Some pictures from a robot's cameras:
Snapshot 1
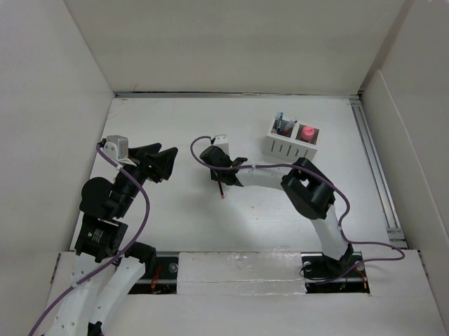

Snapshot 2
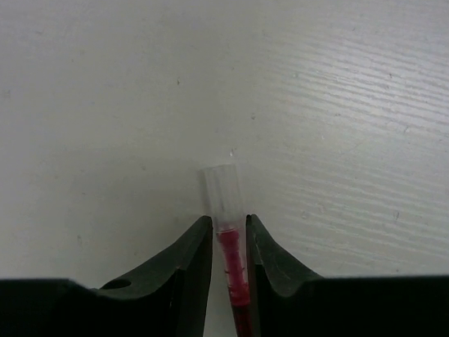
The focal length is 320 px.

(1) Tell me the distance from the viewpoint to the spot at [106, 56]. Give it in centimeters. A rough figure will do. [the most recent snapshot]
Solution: The spot at [106, 56] appears at a camera distance of 16 cm.
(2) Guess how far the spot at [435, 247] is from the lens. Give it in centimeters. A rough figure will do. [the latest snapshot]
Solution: The camera is separated from the spot at [435, 247] by 14 cm.
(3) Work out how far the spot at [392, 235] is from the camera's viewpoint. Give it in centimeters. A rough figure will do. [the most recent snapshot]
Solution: In camera coordinates, the spot at [392, 235] has a depth of 14 cm.
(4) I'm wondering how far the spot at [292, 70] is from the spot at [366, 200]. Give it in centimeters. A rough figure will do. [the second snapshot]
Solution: A straight line from the spot at [366, 200] to the spot at [292, 70] would be 7 cm long.
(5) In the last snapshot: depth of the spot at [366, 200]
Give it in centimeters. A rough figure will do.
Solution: The distance between the camera and the spot at [366, 200] comes out to 14 cm.
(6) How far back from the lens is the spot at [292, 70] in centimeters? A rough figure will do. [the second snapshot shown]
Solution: The range from the camera to the spot at [292, 70] is 15 cm.
